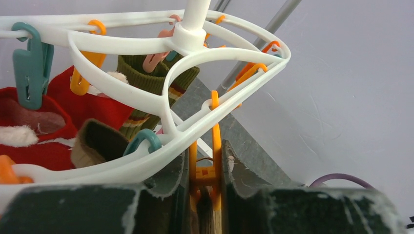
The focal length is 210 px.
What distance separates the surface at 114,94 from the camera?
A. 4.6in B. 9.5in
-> A
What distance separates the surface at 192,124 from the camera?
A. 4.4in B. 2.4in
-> A
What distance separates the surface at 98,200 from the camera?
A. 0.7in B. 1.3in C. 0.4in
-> B
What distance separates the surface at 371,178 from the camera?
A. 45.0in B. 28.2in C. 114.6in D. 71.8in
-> B
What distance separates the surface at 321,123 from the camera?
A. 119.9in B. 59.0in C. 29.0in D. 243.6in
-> C
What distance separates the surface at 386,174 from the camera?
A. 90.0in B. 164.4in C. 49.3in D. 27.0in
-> D
